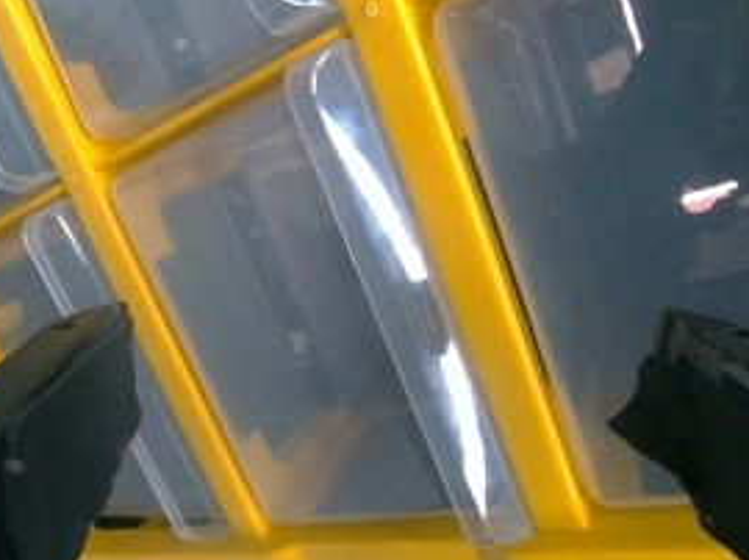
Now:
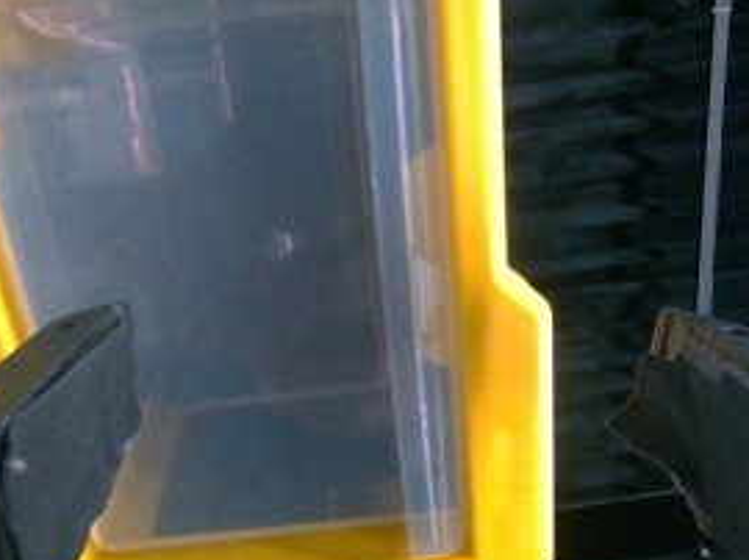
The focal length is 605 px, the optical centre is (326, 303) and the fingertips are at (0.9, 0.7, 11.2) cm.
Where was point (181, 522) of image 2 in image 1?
[660, 482]
